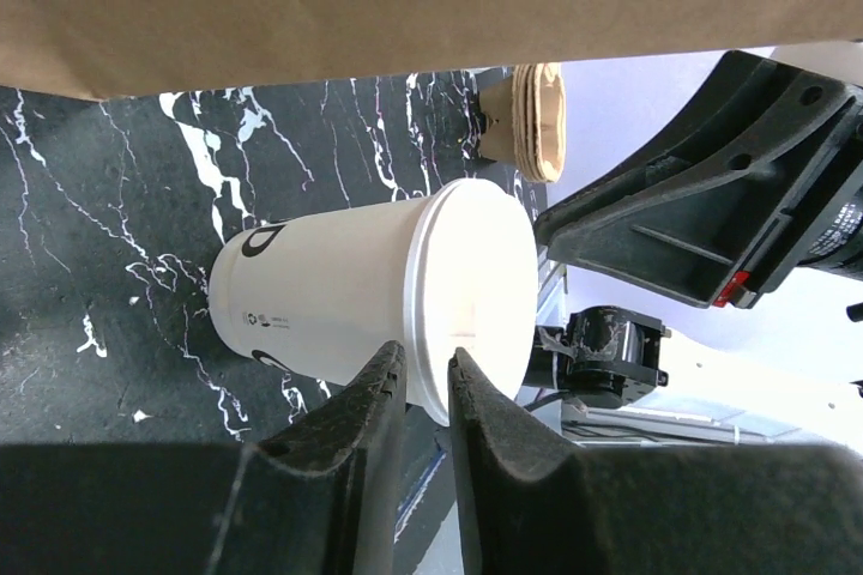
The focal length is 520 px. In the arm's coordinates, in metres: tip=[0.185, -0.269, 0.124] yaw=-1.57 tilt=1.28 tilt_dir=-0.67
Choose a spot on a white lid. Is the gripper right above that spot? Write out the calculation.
White lid: at (472, 262)
Where the gripper would land: (163, 335)
Error right in the picture ≈ 0.026 m
Error up in the picture ≈ 0.027 m
Picture right, in the arm's axes = (cos(yaw), sin(yaw)) = (cos(-1.57), sin(-1.57)) = (0.001, -1.000)
Picture up, in the arm's axes = (-sin(yaw), cos(yaw)) = (1.000, 0.001)
Move = error right * picture right + error up * picture up = 0.026 * (0.001, -1.000) + 0.027 * (1.000, 0.001) = (0.027, -0.026) m
Goal = tip + move = (0.185, -0.269) + (0.027, -0.026) = (0.212, -0.295) m
Length of the move = sqrt(0.027^2 + (-0.026)^2) = 0.037 m
Lined up (within 0.02 m)? 0.037 >= 0.02, so no
